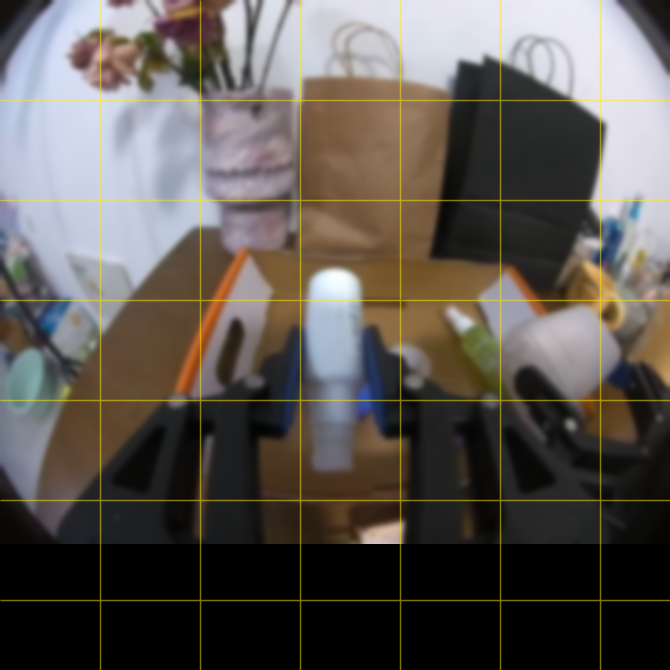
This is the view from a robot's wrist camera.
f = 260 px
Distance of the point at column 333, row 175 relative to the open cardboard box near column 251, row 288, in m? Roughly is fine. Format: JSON {"value_m": 0.19}
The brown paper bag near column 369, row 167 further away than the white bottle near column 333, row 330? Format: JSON {"value": true}
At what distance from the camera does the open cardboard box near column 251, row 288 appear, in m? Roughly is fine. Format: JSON {"value_m": 0.25}
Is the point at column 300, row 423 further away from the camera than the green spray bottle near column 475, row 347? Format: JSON {"value": false}
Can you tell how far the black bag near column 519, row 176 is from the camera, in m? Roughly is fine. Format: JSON {"value_m": 0.26}
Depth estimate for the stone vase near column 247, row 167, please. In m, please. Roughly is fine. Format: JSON {"value_m": 0.27}
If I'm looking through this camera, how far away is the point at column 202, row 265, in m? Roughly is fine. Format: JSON {"value_m": 0.35}
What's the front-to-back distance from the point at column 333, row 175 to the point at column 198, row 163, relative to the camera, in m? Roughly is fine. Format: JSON {"value_m": 0.05}
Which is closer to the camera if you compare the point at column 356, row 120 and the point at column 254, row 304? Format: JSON {"value": "point at column 254, row 304"}
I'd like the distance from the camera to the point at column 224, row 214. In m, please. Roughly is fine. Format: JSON {"value_m": 0.34}
